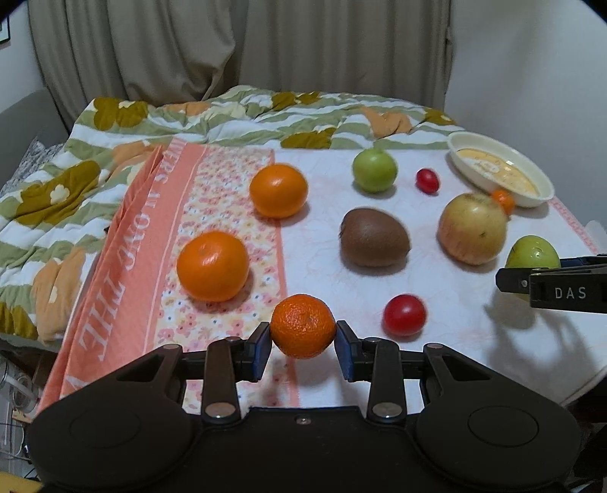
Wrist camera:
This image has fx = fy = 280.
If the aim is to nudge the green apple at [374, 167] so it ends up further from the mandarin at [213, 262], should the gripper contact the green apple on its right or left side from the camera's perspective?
left
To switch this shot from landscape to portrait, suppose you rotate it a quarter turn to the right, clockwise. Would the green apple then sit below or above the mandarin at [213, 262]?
below
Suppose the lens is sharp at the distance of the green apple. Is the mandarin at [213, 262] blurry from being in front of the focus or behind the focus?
in front of the focus
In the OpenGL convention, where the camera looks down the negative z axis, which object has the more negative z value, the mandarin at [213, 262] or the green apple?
the green apple
